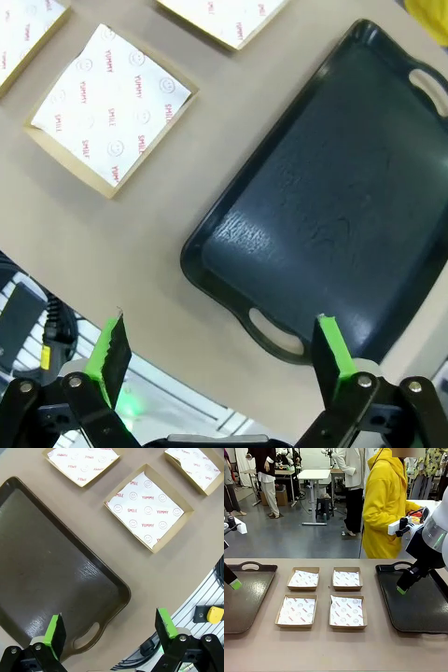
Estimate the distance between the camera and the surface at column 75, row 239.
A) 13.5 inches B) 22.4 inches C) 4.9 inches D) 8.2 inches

A

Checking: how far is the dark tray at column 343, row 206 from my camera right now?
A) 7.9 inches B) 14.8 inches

B

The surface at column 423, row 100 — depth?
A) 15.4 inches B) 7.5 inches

A

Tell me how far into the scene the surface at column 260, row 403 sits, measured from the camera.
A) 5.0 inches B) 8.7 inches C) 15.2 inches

C

